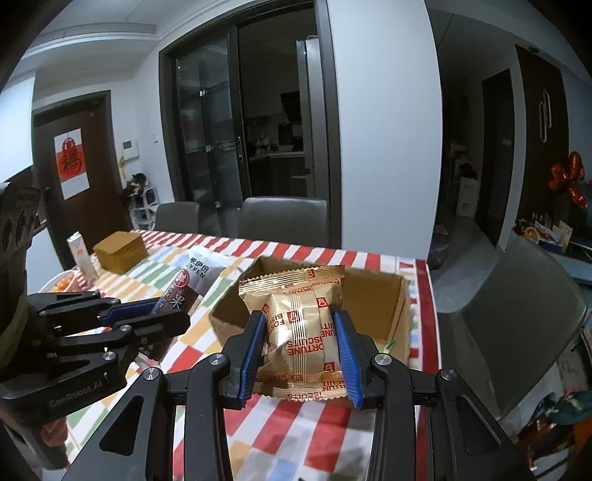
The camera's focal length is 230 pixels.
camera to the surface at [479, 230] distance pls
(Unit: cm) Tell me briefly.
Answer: The camera sees the surface at [479, 230] at a depth of 233.9 centimetres.
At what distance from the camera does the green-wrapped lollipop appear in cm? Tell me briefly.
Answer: I'd need a view that shows the green-wrapped lollipop, and this one doesn't.
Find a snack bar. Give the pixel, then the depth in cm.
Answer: [189, 285], 14.3 centimetres
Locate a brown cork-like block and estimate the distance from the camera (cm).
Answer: [120, 252], 62.1 centimetres
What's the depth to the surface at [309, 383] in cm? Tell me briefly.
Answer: Measured from the camera, the surface at [309, 383] is 9.6 centimetres away.
